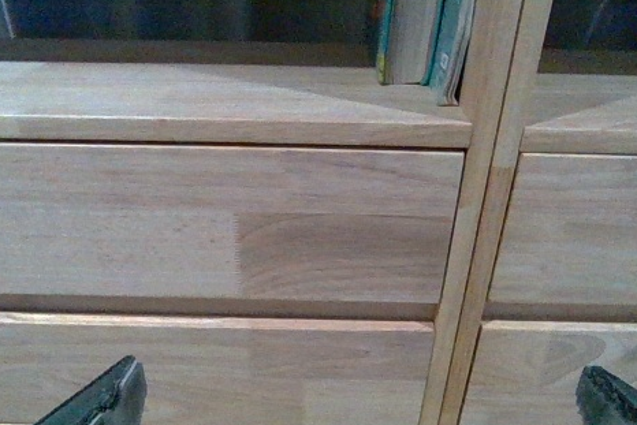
Operator: How far to go forward till I'm level with the drawer fronts located at column 148, row 219, in m? Round it. Return JSON.
Robot: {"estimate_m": 0.30}
Operator: how far is the drawer fronts located at column 148, row 219 off the gripper centerline, left or right, in m? Round it. Return JSON. Use signs: + is right.
Robot: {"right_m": -0.13}
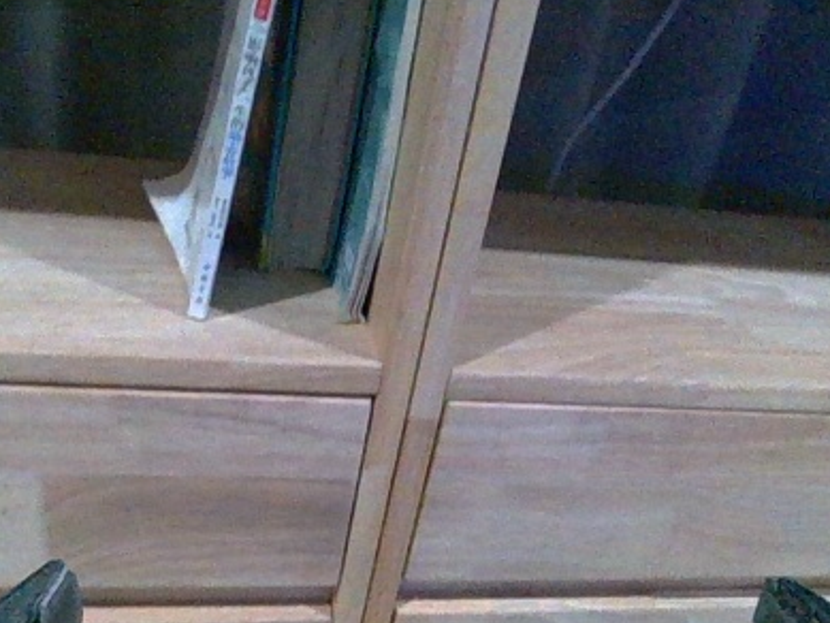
Operator: How far to go forward till I'm level with the paperback located at column 237, row 101, in m? Round it. Return JSON.
Robot: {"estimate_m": 0.32}
Operator: how far is the paperback located at column 237, row 101 off the gripper centerline, left or right, in m? Round it. Return JSON. Positive means right.
Robot: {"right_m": -0.05}
